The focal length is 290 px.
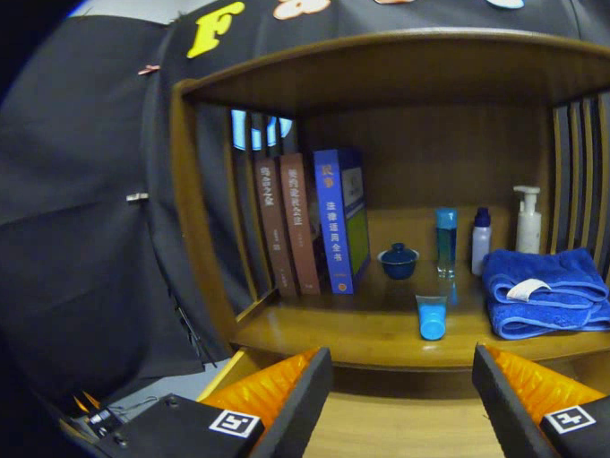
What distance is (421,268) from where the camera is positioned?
21.79 inches

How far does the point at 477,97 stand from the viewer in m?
0.39

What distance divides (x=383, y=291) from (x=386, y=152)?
0.32 meters

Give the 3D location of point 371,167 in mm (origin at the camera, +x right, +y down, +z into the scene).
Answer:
(132, -148, 587)

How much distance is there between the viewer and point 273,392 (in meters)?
0.10

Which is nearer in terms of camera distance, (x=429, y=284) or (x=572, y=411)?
(x=572, y=411)

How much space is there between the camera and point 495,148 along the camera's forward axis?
46.6 centimetres

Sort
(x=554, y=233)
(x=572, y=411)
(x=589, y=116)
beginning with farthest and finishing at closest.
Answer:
(x=554, y=233) → (x=589, y=116) → (x=572, y=411)

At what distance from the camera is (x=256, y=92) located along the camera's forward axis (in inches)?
14.56

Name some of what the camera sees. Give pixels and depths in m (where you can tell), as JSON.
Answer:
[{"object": "open drawer", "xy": [405, 448]}, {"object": "countertop", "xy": [324, 332], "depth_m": 0.401}, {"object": "blue tube", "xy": [432, 317]}]

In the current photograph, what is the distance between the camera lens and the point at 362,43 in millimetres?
219

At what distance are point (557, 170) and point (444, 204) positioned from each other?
250 mm

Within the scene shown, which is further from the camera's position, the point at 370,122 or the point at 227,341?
the point at 370,122

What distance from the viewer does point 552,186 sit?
1.378 ft

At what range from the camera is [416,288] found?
481 mm

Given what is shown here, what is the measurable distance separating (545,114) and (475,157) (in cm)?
19.1

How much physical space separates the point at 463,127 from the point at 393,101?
155 mm

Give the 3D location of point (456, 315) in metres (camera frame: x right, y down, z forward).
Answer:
(0.214, 0.148, 0.371)
